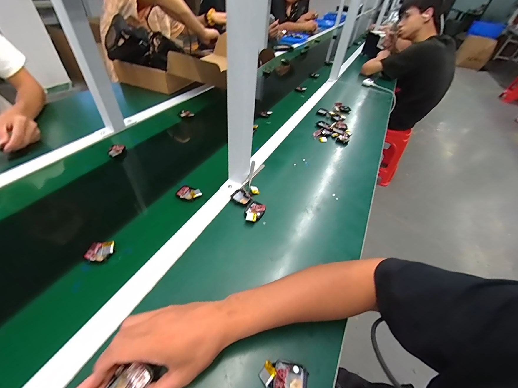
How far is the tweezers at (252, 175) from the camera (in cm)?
57.0
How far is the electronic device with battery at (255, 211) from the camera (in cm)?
48.8
